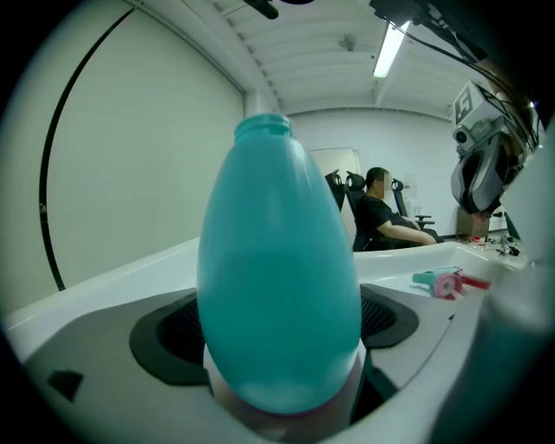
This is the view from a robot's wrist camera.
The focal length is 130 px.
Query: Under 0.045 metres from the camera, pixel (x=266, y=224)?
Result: No
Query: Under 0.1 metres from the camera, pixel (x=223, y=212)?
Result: Yes
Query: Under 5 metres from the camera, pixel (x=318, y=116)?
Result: Yes
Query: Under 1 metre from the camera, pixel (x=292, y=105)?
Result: No
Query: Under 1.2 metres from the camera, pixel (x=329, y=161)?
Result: No
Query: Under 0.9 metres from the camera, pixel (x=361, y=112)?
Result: No
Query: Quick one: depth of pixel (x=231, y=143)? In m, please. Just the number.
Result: 1.33
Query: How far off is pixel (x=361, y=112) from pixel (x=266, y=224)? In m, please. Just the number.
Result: 3.19
